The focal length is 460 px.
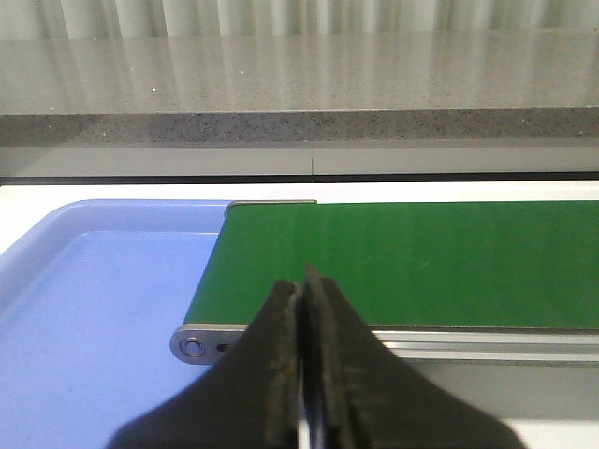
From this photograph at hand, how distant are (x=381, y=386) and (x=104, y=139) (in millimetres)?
584

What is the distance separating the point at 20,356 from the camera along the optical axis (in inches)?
13.39

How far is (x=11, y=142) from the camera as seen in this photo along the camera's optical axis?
1.934ft

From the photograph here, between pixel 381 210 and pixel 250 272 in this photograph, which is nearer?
pixel 250 272

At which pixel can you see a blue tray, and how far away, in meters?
(104, 290), 0.405 meters

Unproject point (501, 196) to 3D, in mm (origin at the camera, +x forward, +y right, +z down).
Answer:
(529, 230, -8)

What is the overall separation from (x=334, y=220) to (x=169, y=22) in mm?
866

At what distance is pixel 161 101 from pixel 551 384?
0.525m

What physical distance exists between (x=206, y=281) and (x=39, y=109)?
42.1cm

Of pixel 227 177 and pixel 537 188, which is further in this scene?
pixel 227 177

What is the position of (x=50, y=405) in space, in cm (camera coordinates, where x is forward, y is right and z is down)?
(30.3, -16.4, 13.2)

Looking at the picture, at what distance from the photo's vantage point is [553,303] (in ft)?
0.893

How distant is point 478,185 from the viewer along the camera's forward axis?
0.557 meters

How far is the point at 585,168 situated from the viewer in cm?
57.0

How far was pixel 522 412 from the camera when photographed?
289 millimetres

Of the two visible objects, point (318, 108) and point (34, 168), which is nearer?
point (318, 108)

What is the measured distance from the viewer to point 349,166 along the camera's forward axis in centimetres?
58.7

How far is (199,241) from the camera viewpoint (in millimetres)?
468
